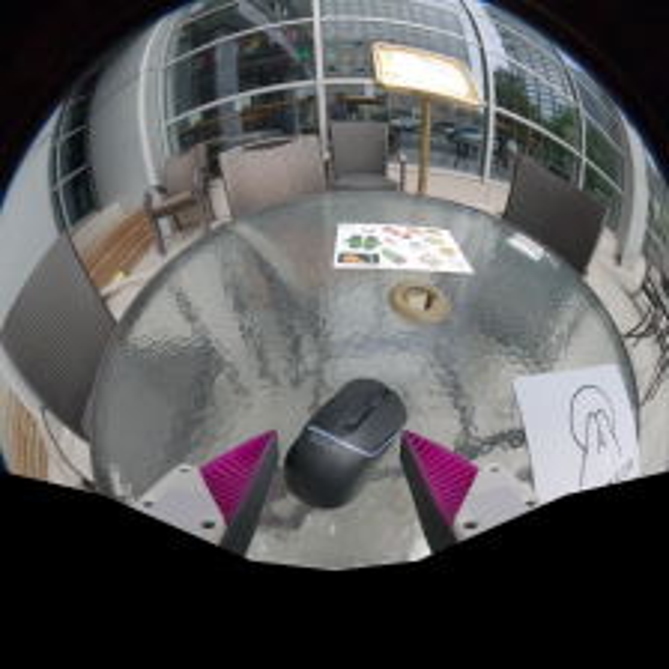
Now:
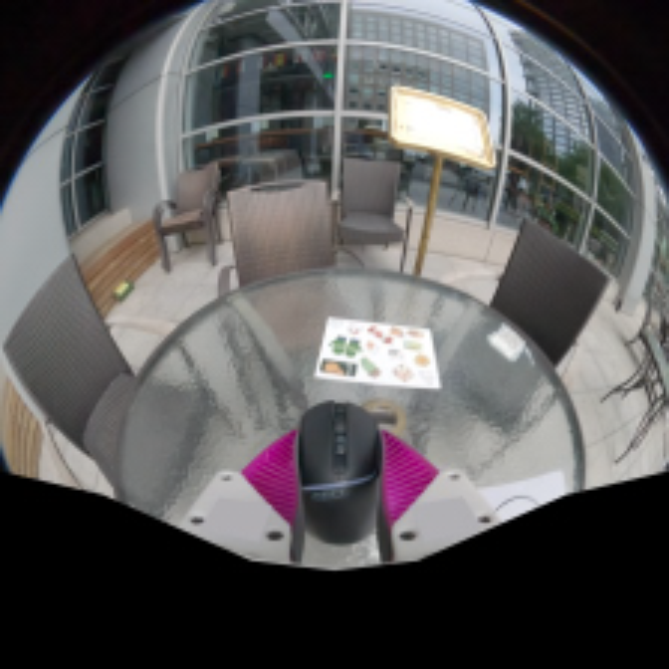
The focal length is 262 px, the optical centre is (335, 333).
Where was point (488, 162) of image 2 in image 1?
[475, 101]
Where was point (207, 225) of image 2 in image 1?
[199, 203]
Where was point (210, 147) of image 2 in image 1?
[194, 132]
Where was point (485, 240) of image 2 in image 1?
[480, 193]
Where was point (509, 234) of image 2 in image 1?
[503, 186]
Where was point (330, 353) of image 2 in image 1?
[346, 248]
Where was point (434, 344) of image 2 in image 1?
[455, 241]
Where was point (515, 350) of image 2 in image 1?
[536, 253]
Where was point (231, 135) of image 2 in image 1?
[214, 117]
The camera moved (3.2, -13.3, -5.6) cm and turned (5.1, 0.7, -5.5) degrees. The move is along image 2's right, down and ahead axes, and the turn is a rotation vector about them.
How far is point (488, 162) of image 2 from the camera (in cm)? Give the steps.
Match in image 1: (475, 101)
Lens distortion: too large to triangulate
Estimated depth: about 69.3 cm
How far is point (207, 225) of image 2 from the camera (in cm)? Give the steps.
Match in image 1: (199, 203)
Lens distortion: too large to triangulate
Estimated depth: about 201.8 cm
